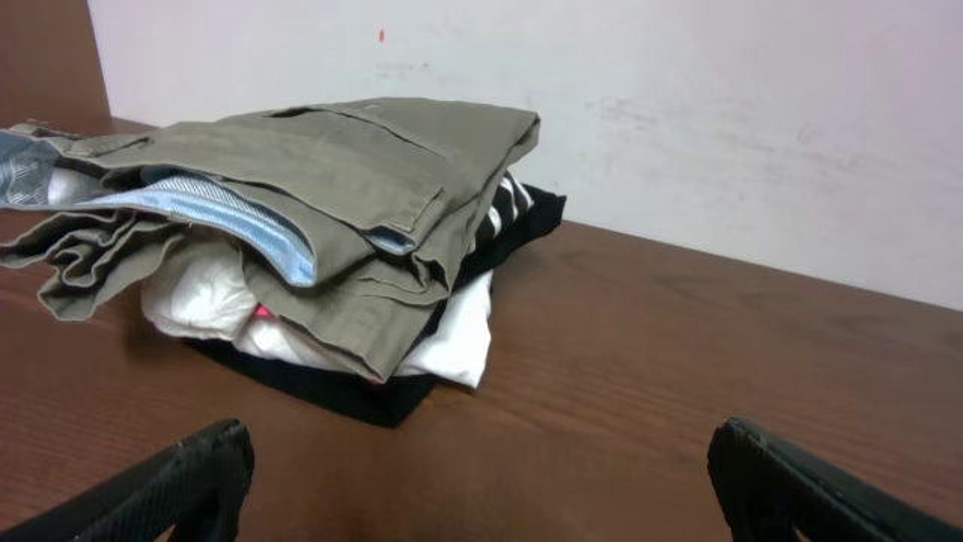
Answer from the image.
Prompt: I want to touch the cloth at [369, 166]. How should I move, in my own frame, in meters? Round it. Reply in plain English.
Response: 0.06 m left, 0.01 m up and 0.19 m forward from the fingertips.

